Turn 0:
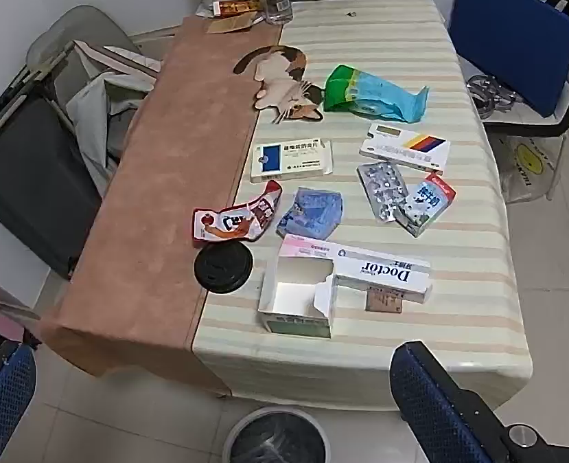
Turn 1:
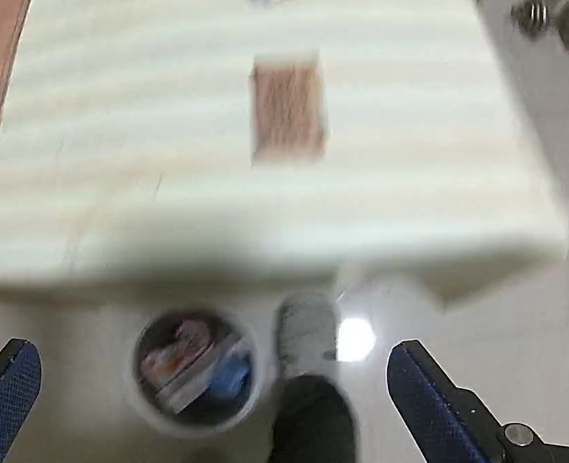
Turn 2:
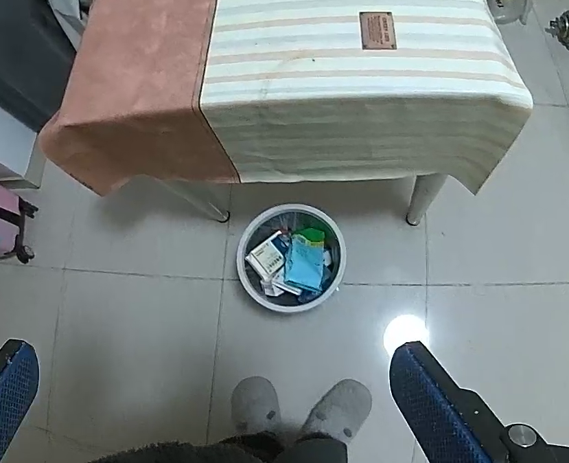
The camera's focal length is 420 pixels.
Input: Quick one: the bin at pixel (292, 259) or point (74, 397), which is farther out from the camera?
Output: point (74, 397)
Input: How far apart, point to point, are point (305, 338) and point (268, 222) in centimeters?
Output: around 35.5 cm
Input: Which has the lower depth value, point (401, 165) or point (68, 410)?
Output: point (401, 165)
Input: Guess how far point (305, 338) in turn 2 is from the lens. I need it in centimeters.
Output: around 114.3 cm
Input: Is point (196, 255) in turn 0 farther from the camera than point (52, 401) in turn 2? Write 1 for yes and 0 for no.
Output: 0
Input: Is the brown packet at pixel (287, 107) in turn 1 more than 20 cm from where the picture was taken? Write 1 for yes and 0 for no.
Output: 1
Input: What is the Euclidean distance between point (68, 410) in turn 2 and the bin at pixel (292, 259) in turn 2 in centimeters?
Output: around 91.4 cm
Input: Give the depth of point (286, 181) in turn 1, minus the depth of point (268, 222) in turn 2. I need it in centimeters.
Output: -72.3 cm
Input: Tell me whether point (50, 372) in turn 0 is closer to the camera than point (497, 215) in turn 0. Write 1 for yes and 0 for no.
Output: 0
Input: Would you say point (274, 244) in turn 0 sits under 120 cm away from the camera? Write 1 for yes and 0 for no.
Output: 1
